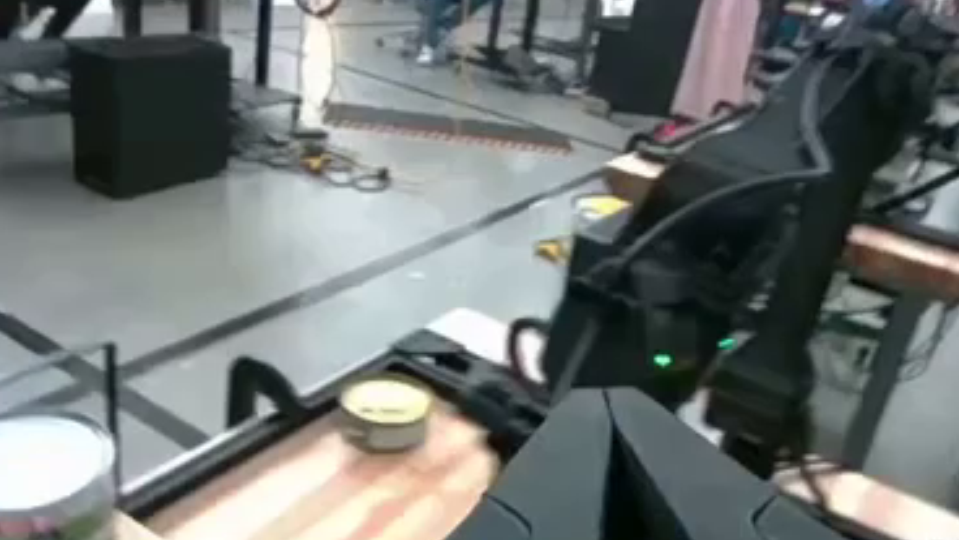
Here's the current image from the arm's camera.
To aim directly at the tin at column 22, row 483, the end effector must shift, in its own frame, down.
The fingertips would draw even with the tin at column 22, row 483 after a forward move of 0.263 meters.
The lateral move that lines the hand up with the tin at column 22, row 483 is 0.268 meters left.
